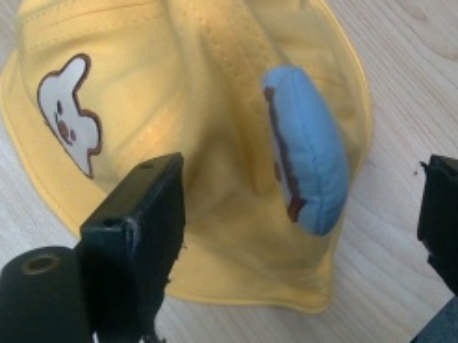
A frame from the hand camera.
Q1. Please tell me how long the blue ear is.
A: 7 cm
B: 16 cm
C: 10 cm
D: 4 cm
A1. D

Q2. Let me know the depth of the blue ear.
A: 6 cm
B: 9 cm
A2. B

